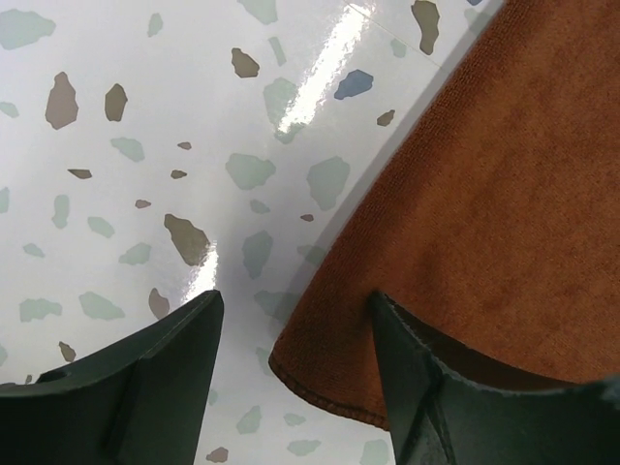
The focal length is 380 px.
depth at the point at (60, 58) ... 14.1 cm
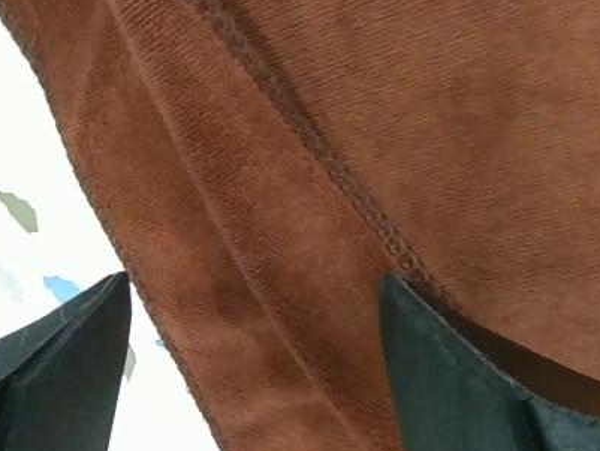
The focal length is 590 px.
depth at the point at (425, 38) ... 13.3 cm
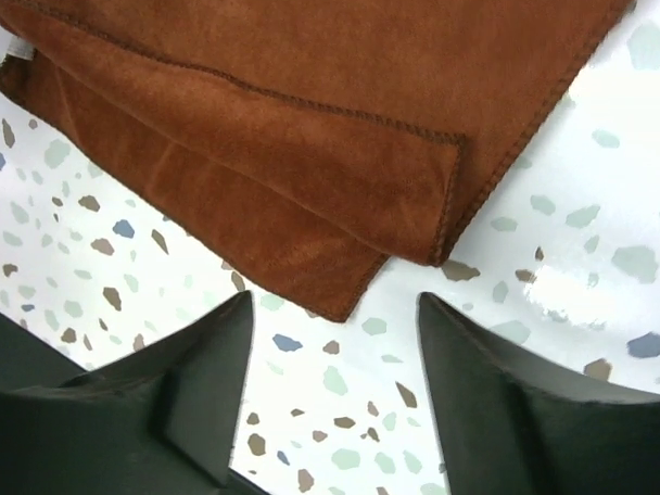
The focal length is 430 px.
depth at the point at (30, 401) ... 4.3 cm
